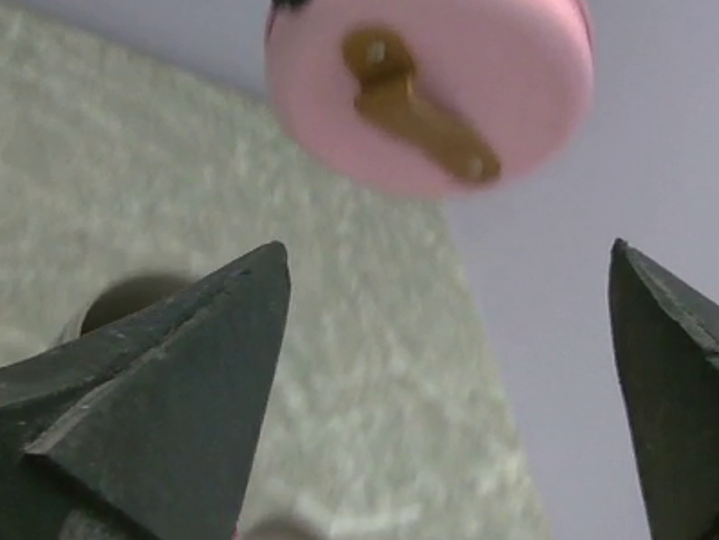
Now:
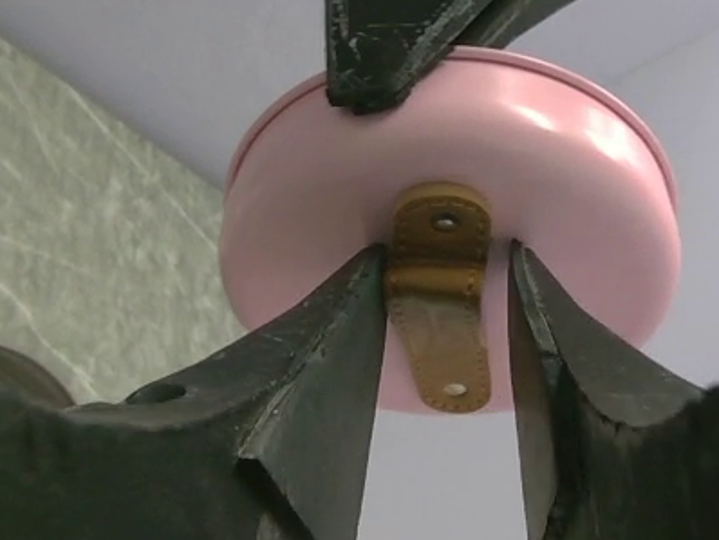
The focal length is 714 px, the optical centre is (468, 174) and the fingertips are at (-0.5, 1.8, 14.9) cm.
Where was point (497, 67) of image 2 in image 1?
out of view
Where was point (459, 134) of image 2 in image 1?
out of view
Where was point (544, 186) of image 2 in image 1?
[433, 6]
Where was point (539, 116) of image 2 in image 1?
out of view
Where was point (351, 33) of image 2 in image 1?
out of view
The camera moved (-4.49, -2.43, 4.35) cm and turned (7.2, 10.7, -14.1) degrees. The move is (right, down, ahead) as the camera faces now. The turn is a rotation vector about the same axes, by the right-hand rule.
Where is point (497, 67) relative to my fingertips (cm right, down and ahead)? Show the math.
Match in image 1: out of view, so can't triangulate
Depth by eye ~ 13.9 cm
Right of the camera = (x - centre x) * depth / focal length = (497 - 468) * 13.9 / 714 = 0.6 cm
Down from the camera = (y - centre y) * depth / focal length = (67 - 174) * 13.9 / 714 = -2.1 cm
Offset = (right, down, depth) - fingertips = (0.6, -2.1, 13.9) - (-0.5, 1.8, 14.9) = (1.1, -3.9, -1.0) cm
Between the fingers? no
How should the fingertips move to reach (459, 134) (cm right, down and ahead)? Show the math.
Match in image 1: out of view, so can't triangulate
Depth by eye ~ 13.3 cm
Right of the camera = (x - centre x) * depth / focal length = (459 - 468) * 13.3 / 714 = -0.2 cm
Down from the camera = (y - centre y) * depth / focal length = (134 - 174) * 13.3 / 714 = -0.7 cm
Offset = (right, down, depth) - fingertips = (-0.2, -0.7, 13.3) - (-0.5, 1.8, 14.9) = (0.3, -2.5, -1.6) cm
Between the fingers? no
